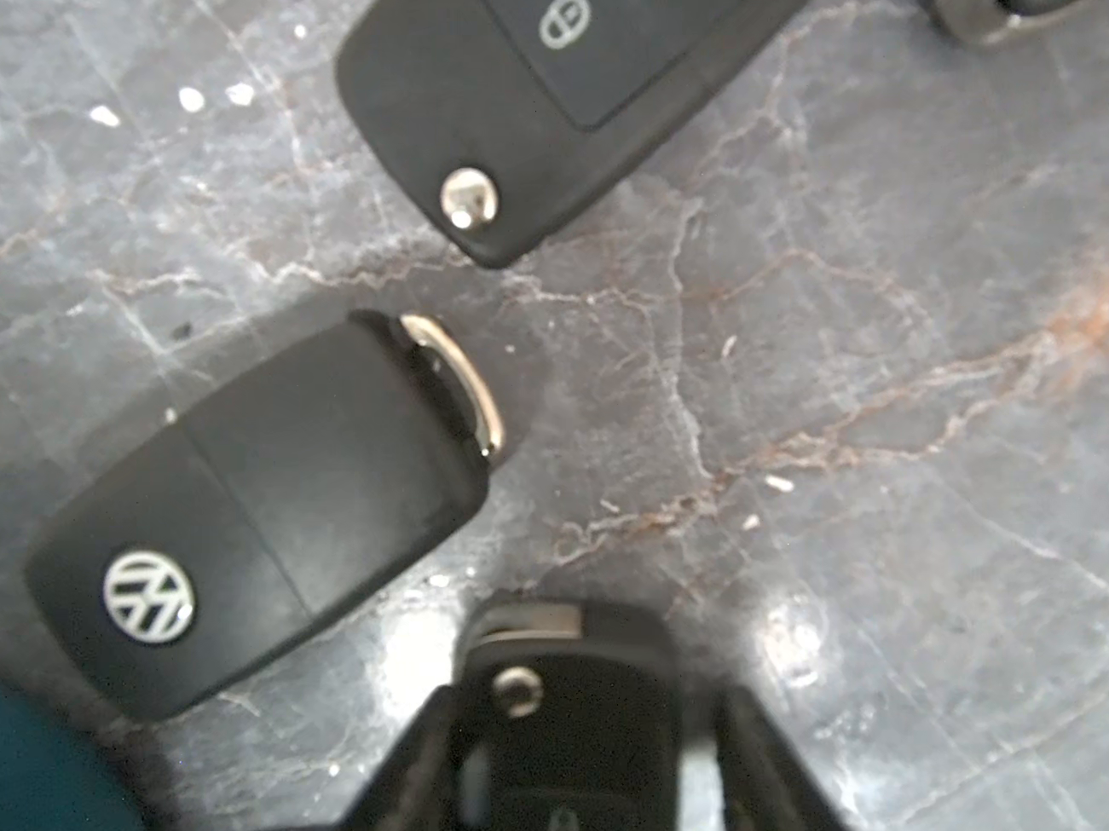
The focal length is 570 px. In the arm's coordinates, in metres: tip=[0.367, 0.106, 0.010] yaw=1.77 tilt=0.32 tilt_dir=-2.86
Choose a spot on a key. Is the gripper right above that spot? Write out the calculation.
Key: at (570, 757)
Where the gripper would land: (600, 710)
Gap right in the picture: about -0.003 m
Gap up in the picture: about 0.005 m (measured parallel to the ground, though from here the point appears below the landing spot)
Picture right, in the arm's axes = (cos(yaw), sin(yaw)) = (cos(1.77), sin(1.77)) = (-0.198, 0.980)
Picture up, in the arm's axes = (-sin(yaw), cos(yaw)) = (-0.980, -0.198)
Move = gap right * picture right + gap up * picture up = -0.003 * (-0.198, 0.980) + 0.005 * (-0.980, -0.198) = (-0.004, -0.004) m
New position = tip + move = (0.367, 0.106) + (-0.004, -0.004) = (0.363, 0.102) m
Distance to move = sqrt((-0.004)^2 + (-0.004)^2) = 0.006 m
Lined up (within 0.02 m)? 0.006 < 0.02, so yes
